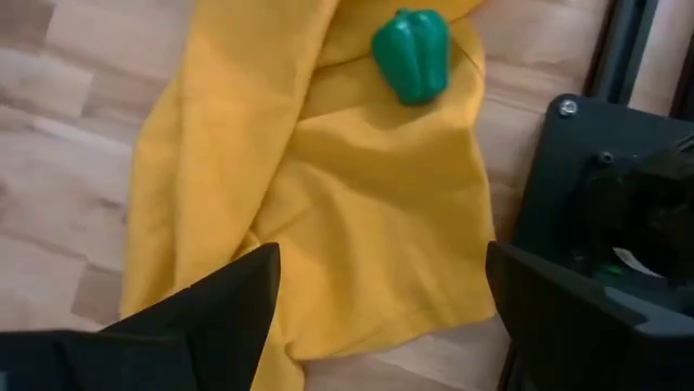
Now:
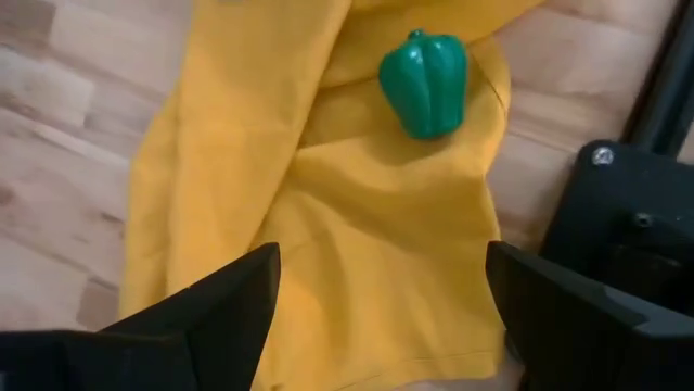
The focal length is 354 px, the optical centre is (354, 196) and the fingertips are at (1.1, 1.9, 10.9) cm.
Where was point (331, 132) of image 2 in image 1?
[327, 106]
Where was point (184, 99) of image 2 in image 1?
[187, 82]
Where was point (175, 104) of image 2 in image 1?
[177, 88]
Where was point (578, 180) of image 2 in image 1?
[549, 131]
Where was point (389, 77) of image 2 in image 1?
[381, 49]
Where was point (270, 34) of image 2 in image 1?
[269, 19]
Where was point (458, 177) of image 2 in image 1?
[446, 133]
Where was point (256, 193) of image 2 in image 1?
[260, 165]
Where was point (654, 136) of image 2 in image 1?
[607, 89]
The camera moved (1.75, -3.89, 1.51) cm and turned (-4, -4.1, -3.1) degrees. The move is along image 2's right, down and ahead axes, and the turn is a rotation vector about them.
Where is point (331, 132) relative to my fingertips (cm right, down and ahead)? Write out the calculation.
Same point in image 1: (327, 106)
Lens distortion: small
Without the rotation = (327, 106) rotated by (4, 4.1, 3.1) degrees = (358, 79)
Disparity in y = 79 − 132 = -53 px
Pixels from centre = 79 − 196 = -117 px
Depth = (focal length × move down − pixels from centre × move ahead) ÷ disparity = (354 × (-3.89) − (-117) × 1.51) ÷ (-53) = (-1377.06 − (-176.67)) ÷ (-53) = -1200.39 ÷ (-53) = 22.6 cm
Right of the camera = (x − centre x) × depth ÷ focal length = (331 − 354) × 22.6 ÷ 354 = -1.5 cm
Down from the camera = (y − centre y) × depth ÷ focal length = (132 − 196) × 22.6 ÷ 354 = -4.1 cm
From the fingertips = (right, down, depth) − fingertips = (-1.5, -4.1, 22.6) − (1.1, 1.9, 10.9) = (-2.6, -6.0, 11.7) cm
Between the fingers? no
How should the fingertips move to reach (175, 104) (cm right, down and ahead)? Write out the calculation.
Same point in image 1: (177, 88)
Lens distortion: small
Without the rotation = (177, 88) rotated by (4, 4.1, 3.1) degrees = (210, 56)
Disparity in y = 56 − 104 = -48 px
Pixels from centre = 56 − 196 = -140 px
Depth = (focal length × move down − pixels from centre × move ahead) ÷ disparity = (354 × (-3.89) − (-140) × 1.51) ÷ (-48) = (-1377.06 − (-211.4)) ÷ (-48) = -1165.66 ÷ (-48) = 24.3 cm
Right of the camera ≈ -12.4 cm
Down from the camera ≈ -6.4 cm
From the fingertips = (right, down, depth) − fingertips = (-12.4, -6.4, 24.3) − (1.1, 1.9, 10.9) = (-13.5, -8.3, 13.4) cm
Between the fingers? no
